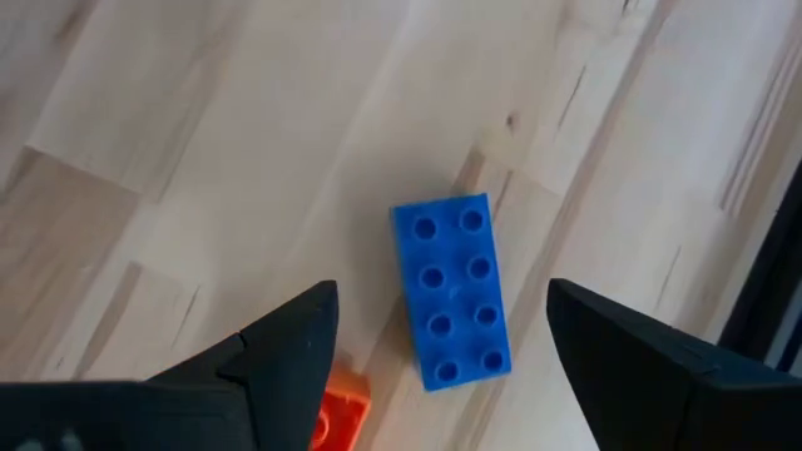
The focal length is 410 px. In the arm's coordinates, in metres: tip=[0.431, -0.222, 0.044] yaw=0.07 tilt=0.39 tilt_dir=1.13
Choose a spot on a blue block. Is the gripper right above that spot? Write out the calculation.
Blue block: at (444, 227)
Going straight down, the gripper lands at: (422, 280)
Gap right in the image ≈ 0.007 m
Gap up in the image ≈ 0.018 m
Image right, in the arm's axes = (cos(yaw), sin(yaw)) = (cos(0.07), sin(0.07)) = (0.998, 0.070)
Image up, in the arm's axes = (-sin(yaw), cos(yaw)) = (-0.070, 0.998)
Move = gap right * image right + gap up * image up = 0.007 * (0.998, 0.070) + 0.018 * (-0.070, 0.998) = (0.006, 0.018) m
Target = tip + move = (0.431, -0.222) + (0.006, 0.018) = (0.437, -0.204) m
Distance to move = sqrt(0.006^2 + 0.018^2) = 0.019 m
Lined up (within 0.02 m)? 0.019 < 0.02, so yes
